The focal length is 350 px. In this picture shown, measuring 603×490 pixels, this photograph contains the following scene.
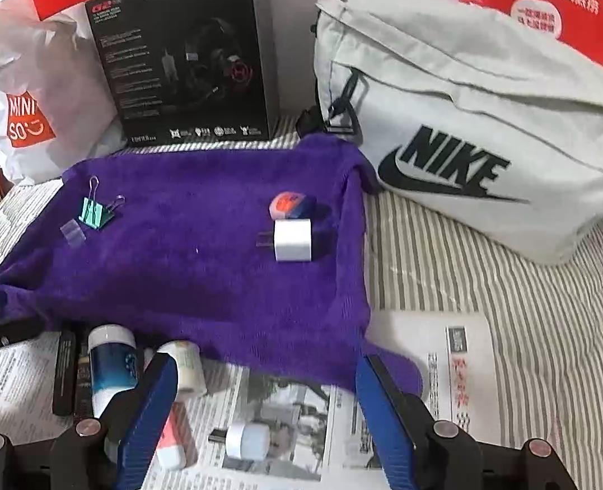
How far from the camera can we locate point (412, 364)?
0.631 ft

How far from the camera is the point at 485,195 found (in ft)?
0.863

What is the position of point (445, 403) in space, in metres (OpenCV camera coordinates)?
(0.095, 0.099, 0.190)

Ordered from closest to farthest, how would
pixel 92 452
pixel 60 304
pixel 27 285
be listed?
pixel 92 452 → pixel 60 304 → pixel 27 285

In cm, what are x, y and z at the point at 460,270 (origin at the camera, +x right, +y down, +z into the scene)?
(13.7, 1.9, 27.4)

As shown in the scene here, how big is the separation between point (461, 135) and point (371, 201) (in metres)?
0.118

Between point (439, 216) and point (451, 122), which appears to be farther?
point (439, 216)

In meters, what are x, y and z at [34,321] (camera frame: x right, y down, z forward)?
(-0.185, 0.051, 0.182)

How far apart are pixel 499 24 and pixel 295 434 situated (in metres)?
0.373

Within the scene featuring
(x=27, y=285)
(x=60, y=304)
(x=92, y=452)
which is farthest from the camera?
(x=27, y=285)

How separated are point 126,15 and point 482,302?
47.1 cm

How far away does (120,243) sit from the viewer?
301mm

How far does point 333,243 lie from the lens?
0.289 meters

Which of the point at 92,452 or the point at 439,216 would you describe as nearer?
the point at 92,452

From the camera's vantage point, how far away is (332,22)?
10.56 inches

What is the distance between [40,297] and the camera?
0.718 feet

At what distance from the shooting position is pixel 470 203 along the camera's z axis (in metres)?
0.277

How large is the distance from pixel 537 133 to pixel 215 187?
1.024 feet

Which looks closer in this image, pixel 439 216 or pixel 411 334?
pixel 411 334

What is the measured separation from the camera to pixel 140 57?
0.343 meters

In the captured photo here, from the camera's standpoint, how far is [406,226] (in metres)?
0.312

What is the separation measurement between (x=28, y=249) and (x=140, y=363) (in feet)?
0.657

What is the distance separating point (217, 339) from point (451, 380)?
15.5cm
